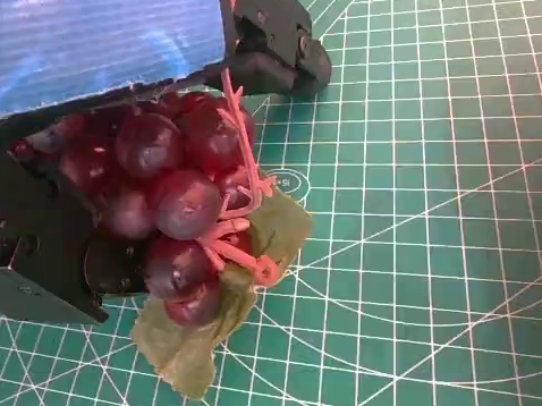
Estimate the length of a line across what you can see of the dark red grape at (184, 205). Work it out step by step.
Real size ≈ 1.5 cm
Opposite edges: (159, 180), (207, 228)
Size in pixels = √((207 - 159)² + (228 - 180)²) = 68 px
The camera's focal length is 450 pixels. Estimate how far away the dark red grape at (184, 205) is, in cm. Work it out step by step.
Distance from the camera = focal length · real size / size in pixels = 450 · 1.5 / 68 = 9.9 cm
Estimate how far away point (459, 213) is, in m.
0.14
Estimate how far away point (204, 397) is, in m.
0.13
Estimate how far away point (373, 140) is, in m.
0.16
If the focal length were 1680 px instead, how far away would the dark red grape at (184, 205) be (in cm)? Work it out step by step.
Distance from the camera = focal length · real size / size in pixels = 1680 · 1.5 / 68 = 37.1 cm
